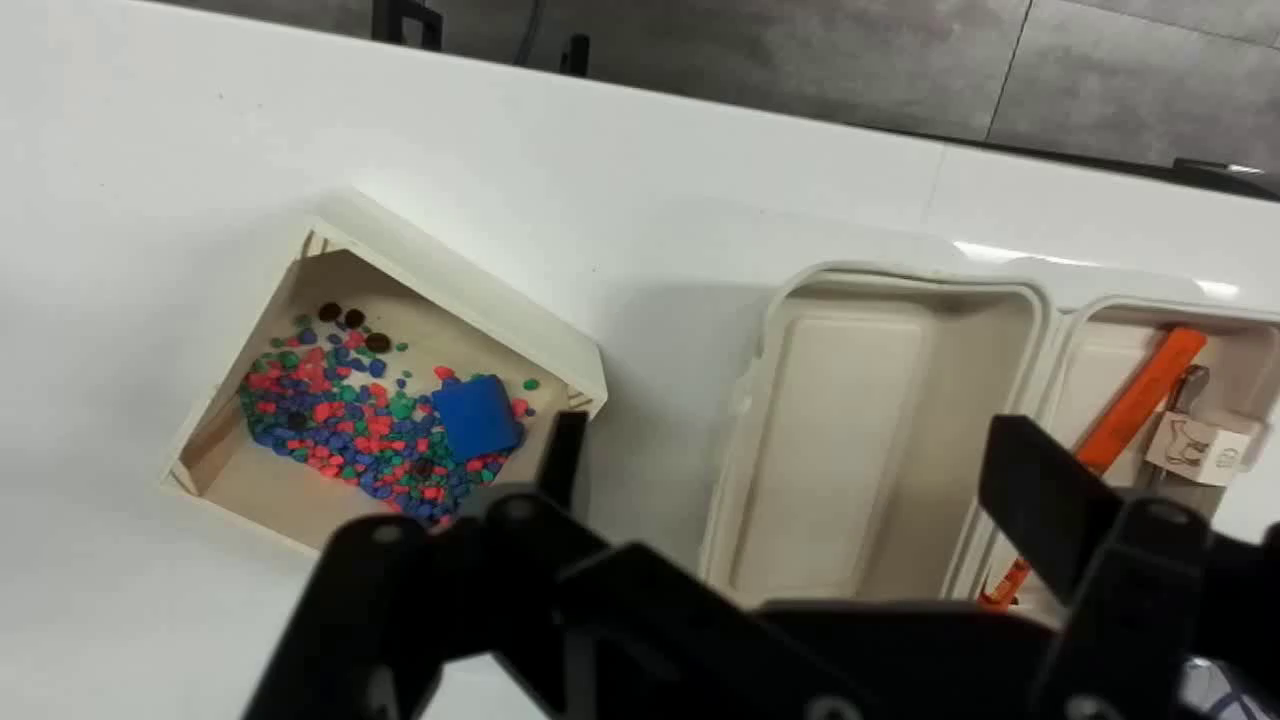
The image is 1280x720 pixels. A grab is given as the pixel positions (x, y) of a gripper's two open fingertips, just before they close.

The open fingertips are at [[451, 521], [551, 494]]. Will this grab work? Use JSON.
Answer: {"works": false, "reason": "misses"}

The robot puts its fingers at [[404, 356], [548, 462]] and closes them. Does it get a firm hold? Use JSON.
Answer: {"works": true}

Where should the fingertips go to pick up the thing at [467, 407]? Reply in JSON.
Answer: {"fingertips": [[413, 398], [543, 424]]}

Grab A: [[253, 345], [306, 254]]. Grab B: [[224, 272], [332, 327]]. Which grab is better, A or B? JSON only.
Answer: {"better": "B", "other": "too_narrow"}

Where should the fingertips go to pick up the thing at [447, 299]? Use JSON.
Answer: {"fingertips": [[212, 341], [281, 369]]}

